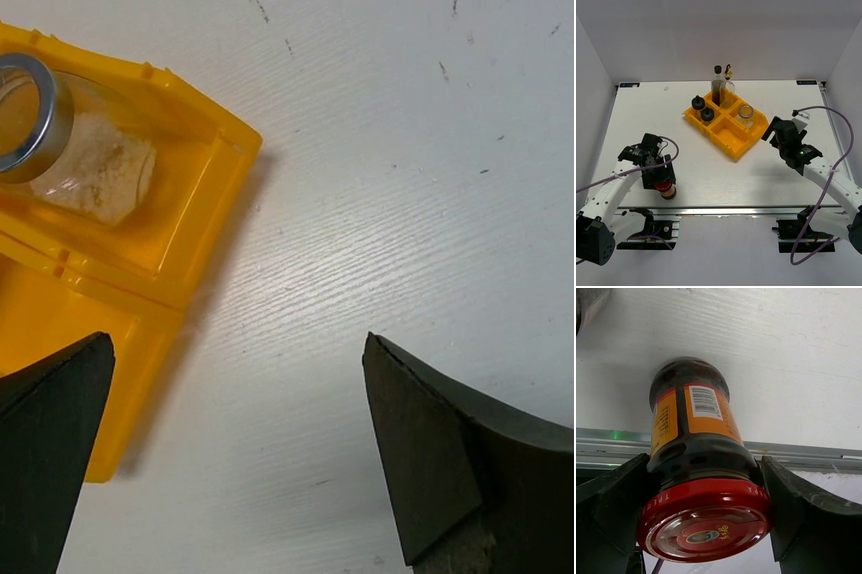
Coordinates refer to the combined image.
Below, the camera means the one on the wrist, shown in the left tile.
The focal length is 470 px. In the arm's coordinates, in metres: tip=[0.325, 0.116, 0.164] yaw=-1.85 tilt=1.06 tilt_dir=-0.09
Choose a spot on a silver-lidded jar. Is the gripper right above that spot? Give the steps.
Silver-lidded jar: at (9, 110)
Spot straight below the gripper: (323, 355)
Error right in the picture ≈ -0.158 m
Error up in the picture ≈ 0.133 m
Picture right, in the arm's axes = (cos(yaw), sin(yaw)) = (cos(-1.85), sin(-1.85)) = (-0.276, -0.961)
Picture up, in the arm's axes = (-sin(yaw), cos(yaw)) = (0.961, -0.276)
Move = error right * picture right + error up * picture up = -0.158 * (-0.276, -0.961) + 0.133 * (0.961, -0.276) = (0.171, 0.115) m
Target = tip + move = (0.325, 0.116) + (0.171, 0.115) = (0.496, 0.231) m
Length of the move = sqrt(0.171^2 + 0.115^2) = 0.206 m
Lined up (within 0.02 m)? 0.206 >= 0.02, so no
